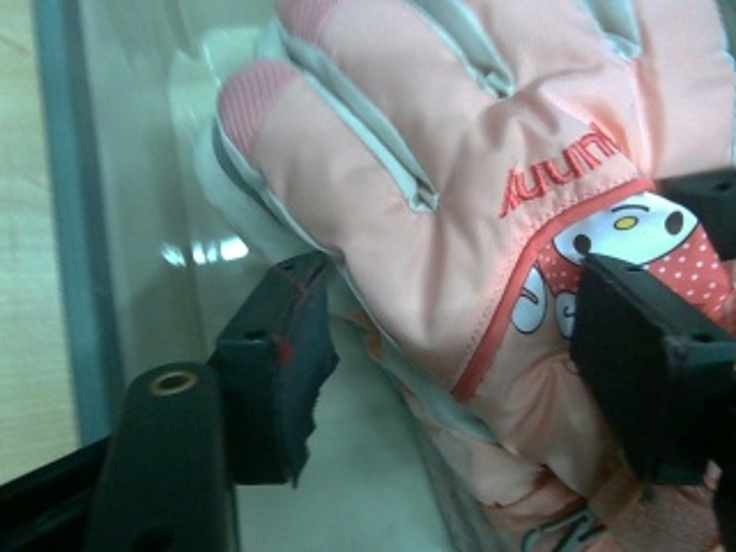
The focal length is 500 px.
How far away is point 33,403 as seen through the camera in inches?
6.18

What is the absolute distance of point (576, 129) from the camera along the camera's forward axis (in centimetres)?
8.9

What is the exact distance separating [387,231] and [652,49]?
65mm

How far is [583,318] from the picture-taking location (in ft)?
0.28

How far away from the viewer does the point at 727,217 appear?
0.299 feet

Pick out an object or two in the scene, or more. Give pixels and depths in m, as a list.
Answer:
- glove (472, 173): 0.095 m

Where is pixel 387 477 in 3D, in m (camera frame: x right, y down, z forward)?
(0.007, 0.066, 0.164)

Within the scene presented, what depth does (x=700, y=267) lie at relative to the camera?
9.1cm

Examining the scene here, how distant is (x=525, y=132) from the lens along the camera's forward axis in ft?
0.30

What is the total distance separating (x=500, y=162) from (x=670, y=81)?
41 millimetres

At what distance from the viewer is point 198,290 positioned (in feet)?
0.55

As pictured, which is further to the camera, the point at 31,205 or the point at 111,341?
the point at 31,205

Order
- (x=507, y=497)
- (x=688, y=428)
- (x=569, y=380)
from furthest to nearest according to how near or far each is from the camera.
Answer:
(x=507, y=497), (x=569, y=380), (x=688, y=428)

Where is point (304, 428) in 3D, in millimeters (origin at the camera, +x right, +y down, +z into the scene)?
(-10, 25, 83)

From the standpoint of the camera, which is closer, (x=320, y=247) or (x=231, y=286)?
(x=320, y=247)

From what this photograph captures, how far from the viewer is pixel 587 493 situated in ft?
0.29

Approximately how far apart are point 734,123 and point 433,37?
66 millimetres
